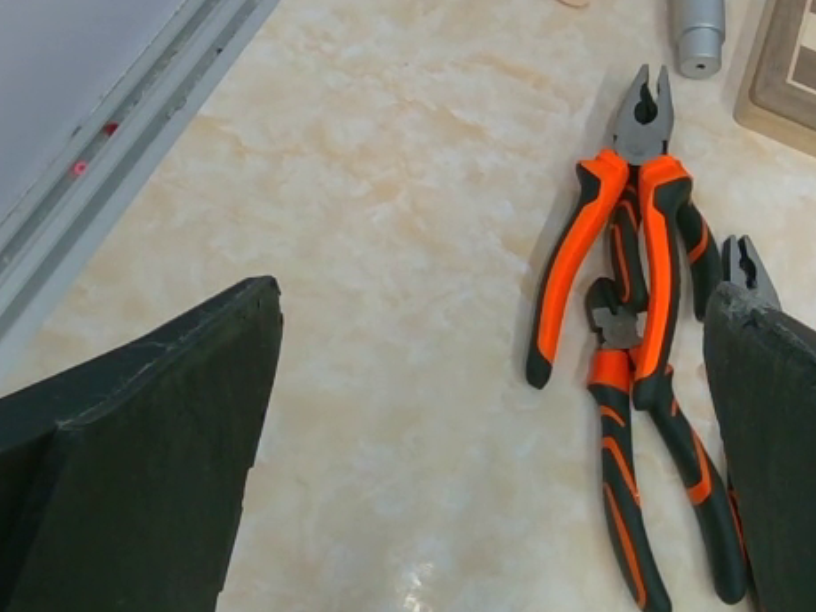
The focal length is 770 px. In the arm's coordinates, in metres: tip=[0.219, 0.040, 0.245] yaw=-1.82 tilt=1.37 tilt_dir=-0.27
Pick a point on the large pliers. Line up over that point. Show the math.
Large pliers: pixel (632, 166)
Where the gripper would land: (412, 488)
Error right in the image ≈ 0.107 m
Error up in the image ≈ 0.162 m
Image right, in the arm's axes = (cos(yaw), sin(yaw)) = (cos(-1.82), sin(-1.82)) = (-0.247, -0.969)
Image up, in the arm's axes = (-sin(yaw), cos(yaw)) = (0.969, -0.247)
Move = error right · image right + error up · image up = 0.107 · (-0.247, -0.969) + 0.162 · (0.969, -0.247) = (0.131, -0.144) m
Target = tip + move = (0.219, 0.040) + (0.131, -0.144) = (0.350, -0.104) m
Length of the move = √(0.131² + (-0.144)²) = 0.195 m
Lined up before the move (within 0.02 m)? 0.195 ≥ 0.02, so no
